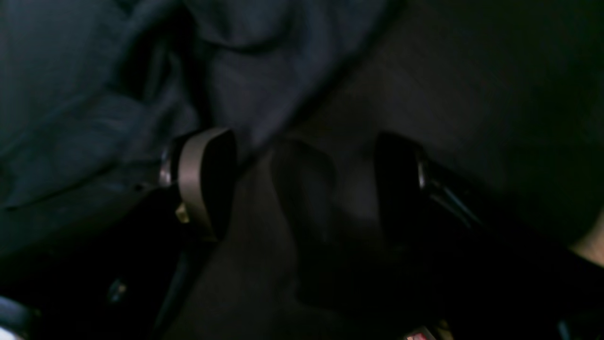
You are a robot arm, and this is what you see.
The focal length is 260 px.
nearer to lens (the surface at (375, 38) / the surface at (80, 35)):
the surface at (375, 38)
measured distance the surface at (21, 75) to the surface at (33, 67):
21 mm
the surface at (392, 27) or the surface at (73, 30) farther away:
the surface at (73, 30)
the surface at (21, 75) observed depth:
237 mm
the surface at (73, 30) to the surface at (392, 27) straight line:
248 mm
